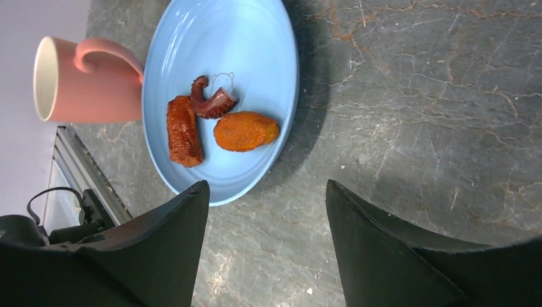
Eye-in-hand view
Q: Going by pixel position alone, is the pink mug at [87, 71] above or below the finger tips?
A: Above
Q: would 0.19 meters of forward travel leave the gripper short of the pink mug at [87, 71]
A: No
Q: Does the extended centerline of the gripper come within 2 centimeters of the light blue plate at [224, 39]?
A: No
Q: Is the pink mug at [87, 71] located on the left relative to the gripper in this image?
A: Yes
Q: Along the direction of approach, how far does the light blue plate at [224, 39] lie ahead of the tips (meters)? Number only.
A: 0.157
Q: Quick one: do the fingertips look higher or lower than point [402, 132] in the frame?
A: Lower
